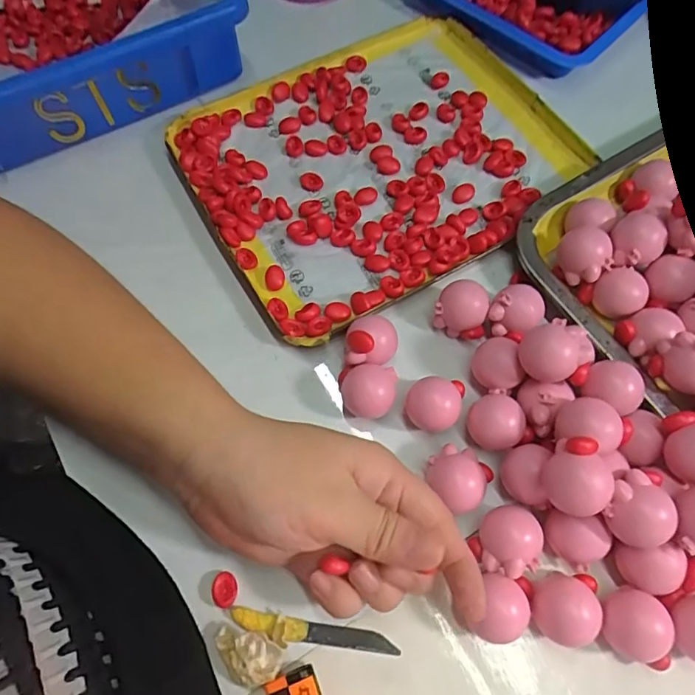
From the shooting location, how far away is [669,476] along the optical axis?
0.249 meters

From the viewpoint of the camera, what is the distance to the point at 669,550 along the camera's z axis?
239mm

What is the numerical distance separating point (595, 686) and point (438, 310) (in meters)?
0.198

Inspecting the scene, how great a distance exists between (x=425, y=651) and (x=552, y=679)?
60mm

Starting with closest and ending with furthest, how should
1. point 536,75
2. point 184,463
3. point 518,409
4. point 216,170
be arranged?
point 184,463, point 518,409, point 216,170, point 536,75

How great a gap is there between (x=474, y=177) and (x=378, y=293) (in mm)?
117

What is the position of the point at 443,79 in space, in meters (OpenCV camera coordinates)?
(0.072, -0.201, 0.384)

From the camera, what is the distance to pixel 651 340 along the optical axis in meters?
0.279

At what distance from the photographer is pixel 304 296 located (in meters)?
0.318

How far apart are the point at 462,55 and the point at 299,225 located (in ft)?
0.651

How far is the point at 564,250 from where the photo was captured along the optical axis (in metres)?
0.302

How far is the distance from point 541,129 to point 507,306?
0.536 ft

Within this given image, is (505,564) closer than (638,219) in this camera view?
Yes

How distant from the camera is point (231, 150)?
1.160 feet

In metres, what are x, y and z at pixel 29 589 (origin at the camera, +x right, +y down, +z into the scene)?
(-0.121, 0.092, 0.195)

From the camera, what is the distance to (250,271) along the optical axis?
32.1 cm

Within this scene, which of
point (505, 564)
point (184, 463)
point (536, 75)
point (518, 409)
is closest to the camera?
point (184, 463)

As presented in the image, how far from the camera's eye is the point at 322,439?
219mm

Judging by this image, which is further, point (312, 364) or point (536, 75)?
point (536, 75)

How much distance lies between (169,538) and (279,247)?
0.181 metres

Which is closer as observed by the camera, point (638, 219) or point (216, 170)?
point (638, 219)

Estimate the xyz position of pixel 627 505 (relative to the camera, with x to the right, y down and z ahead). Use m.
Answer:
(0.125, 0.070, 0.228)

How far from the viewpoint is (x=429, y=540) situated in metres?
0.213
